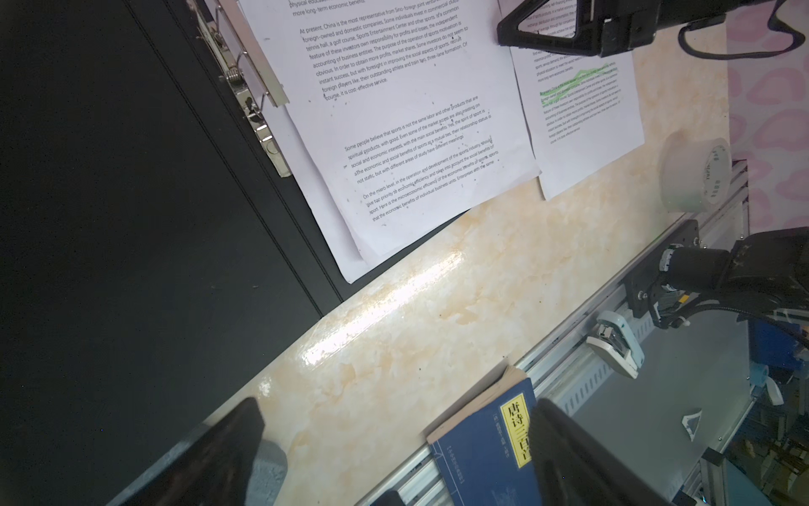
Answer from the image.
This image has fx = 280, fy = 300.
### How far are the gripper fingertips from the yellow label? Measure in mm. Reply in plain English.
The yellow label is 296 millimeters away.

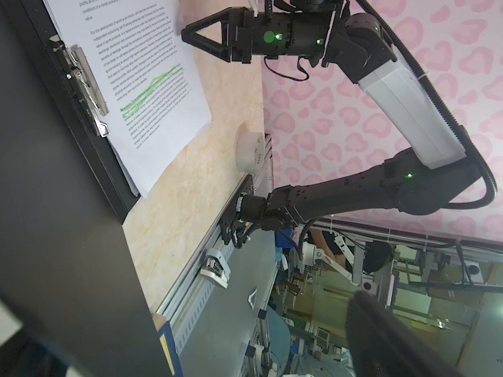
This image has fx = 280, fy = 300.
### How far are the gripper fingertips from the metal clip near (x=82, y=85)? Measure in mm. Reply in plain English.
The metal clip near (x=82, y=85) is 249 millimeters away.

